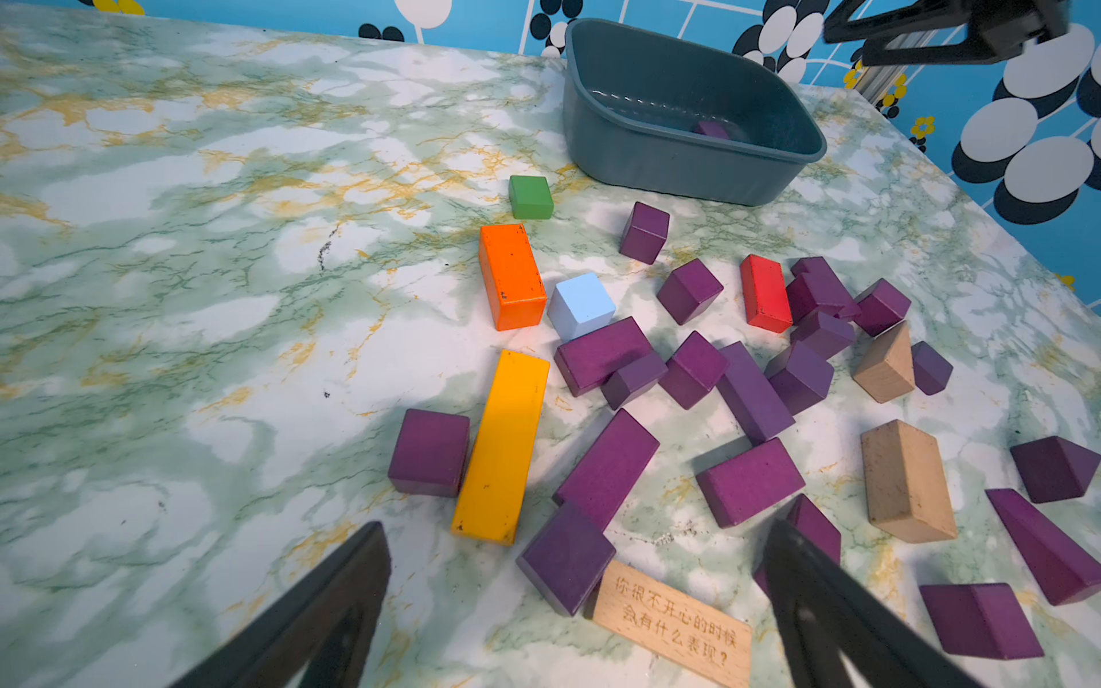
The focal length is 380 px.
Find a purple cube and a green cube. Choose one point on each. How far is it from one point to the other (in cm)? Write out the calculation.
Purple cube: pixel (602, 479), depth ≈ 20.1 cm
Green cube: pixel (529, 192), depth ≈ 30.0 cm
Offset in the image plane ≈ 17.8 cm
Depth offset = 30.0 - 20.1 = 9.9 cm
Straight-line distance = √(offset in the image plane² + depth offset²) = √(17.8² + 9.9²) = 20.4 cm
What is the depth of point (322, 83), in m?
0.324
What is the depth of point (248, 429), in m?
0.185
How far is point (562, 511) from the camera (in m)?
0.178
